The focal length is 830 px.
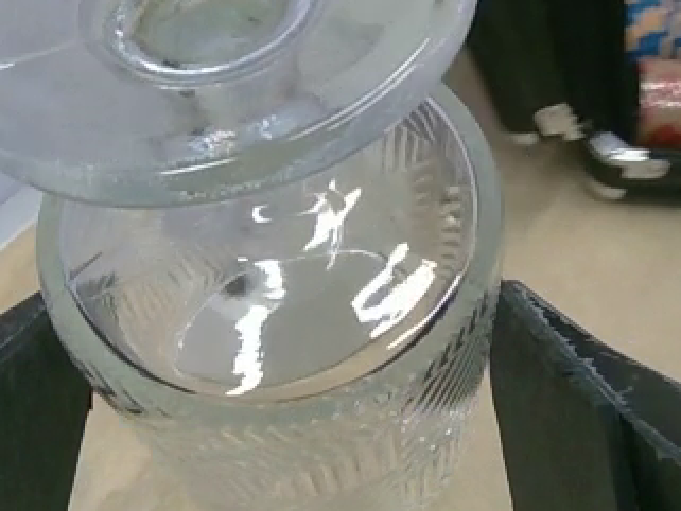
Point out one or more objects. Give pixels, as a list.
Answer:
- wine glass [259,285]

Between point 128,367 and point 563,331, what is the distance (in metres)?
0.058

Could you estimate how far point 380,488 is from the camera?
13.0 centimetres

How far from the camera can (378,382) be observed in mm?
101

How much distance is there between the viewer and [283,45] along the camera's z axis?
0.081 metres

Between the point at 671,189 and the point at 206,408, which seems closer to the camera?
the point at 206,408

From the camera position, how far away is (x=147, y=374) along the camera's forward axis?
0.101 meters

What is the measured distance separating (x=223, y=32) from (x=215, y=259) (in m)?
0.032

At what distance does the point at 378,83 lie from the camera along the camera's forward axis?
3.05 inches

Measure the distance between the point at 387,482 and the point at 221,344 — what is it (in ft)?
0.137

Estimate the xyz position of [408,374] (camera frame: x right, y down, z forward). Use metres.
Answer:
(0.008, 0.014, 0.103)

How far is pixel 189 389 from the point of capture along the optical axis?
0.100 meters

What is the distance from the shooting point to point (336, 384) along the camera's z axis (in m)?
0.100

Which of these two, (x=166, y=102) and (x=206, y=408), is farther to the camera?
(x=206, y=408)

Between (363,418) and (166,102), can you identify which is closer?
(166,102)

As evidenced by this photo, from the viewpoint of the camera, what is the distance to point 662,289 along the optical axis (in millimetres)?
314

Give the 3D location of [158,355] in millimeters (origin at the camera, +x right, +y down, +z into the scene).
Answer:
(-22, 12, 102)

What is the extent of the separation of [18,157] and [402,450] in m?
0.072
